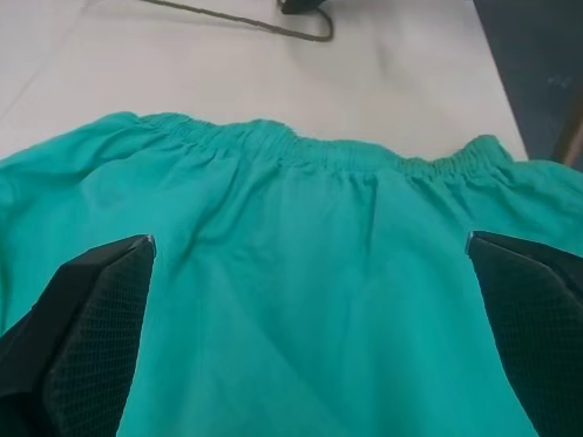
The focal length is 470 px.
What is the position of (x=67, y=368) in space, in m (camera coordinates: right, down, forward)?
(-0.031, 0.021, 0.063)

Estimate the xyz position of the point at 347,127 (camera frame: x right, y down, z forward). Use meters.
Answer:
(0.036, -0.058, 0.292)

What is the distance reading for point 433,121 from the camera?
28.8 cm

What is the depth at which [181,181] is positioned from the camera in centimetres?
26.7

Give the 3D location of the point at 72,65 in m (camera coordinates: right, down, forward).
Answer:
(-0.196, -0.138, 0.400)

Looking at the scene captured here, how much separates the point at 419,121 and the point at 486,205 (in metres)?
0.07

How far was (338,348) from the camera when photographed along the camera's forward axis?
0.655 feet

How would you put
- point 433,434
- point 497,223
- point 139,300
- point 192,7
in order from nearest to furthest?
point 139,300, point 433,434, point 497,223, point 192,7

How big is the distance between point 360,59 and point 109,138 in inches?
7.44

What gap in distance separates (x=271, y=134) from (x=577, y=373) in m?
0.23

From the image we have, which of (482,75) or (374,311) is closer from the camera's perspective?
(374,311)

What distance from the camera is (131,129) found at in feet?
0.97

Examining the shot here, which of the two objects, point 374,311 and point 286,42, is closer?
point 374,311

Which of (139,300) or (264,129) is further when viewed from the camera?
(264,129)

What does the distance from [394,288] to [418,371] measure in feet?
0.13

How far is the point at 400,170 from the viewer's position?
0.846ft

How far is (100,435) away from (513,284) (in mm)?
77

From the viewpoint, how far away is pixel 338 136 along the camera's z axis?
28.8cm

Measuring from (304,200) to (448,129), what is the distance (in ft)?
0.34

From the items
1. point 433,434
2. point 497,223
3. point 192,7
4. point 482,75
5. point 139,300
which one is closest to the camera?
point 139,300

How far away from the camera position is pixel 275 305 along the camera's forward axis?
0.693 feet

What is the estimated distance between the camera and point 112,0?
0.48m

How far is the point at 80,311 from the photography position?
0.07 metres
